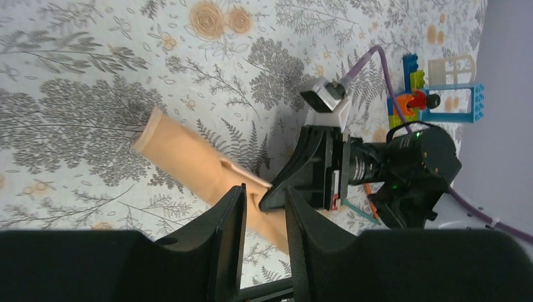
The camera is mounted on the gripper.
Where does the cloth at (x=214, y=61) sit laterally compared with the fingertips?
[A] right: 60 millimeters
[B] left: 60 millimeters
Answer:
B
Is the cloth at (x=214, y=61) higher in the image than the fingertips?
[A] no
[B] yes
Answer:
B
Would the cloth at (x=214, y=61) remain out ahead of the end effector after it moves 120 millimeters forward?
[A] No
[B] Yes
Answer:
B
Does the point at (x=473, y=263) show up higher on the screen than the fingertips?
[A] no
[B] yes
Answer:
A
